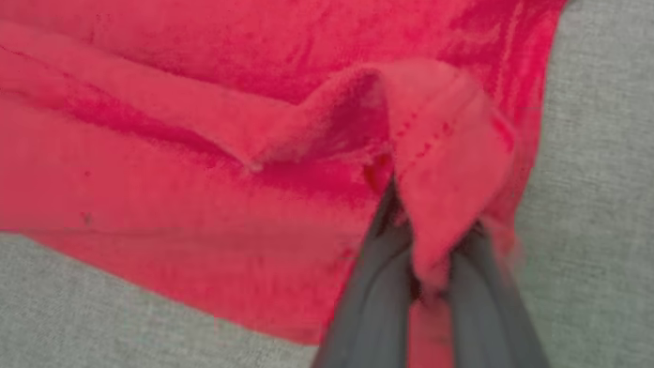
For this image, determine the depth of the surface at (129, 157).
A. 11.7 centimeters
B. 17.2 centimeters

B

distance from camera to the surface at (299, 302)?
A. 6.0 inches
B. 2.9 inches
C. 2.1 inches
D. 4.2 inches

A

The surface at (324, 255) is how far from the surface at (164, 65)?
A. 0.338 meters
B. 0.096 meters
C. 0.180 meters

B

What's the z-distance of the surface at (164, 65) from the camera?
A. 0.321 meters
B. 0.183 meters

B

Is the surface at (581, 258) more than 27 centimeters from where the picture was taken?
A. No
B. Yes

A

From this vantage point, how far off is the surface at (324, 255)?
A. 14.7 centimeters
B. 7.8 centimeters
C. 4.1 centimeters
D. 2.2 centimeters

A

